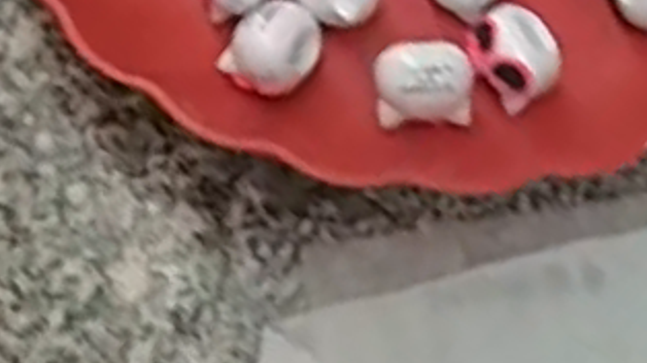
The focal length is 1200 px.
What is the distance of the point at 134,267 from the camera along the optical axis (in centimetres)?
31.5

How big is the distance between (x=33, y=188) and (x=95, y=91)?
32 millimetres

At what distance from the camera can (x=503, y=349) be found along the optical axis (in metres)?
0.31

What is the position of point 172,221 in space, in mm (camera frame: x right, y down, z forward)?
(-40, 11, 319)

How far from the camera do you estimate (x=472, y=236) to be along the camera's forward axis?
320mm

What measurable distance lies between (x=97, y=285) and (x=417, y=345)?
84 mm

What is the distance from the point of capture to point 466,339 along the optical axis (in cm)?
30.6

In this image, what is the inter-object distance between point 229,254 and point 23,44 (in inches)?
3.31

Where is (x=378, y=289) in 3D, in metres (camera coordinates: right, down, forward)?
(0.014, 0.028, 0.314)

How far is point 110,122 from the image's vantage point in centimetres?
32.7

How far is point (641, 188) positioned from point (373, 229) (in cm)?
7.5

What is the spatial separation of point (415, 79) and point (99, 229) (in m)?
0.09

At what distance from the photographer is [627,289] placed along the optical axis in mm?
311

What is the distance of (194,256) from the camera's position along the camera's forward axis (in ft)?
1.04

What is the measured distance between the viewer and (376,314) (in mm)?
308

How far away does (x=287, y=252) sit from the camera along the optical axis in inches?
12.49

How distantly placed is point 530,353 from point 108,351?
0.354ft

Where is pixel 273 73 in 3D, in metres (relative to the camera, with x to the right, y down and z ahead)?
(-0.013, -0.028, 0.314)
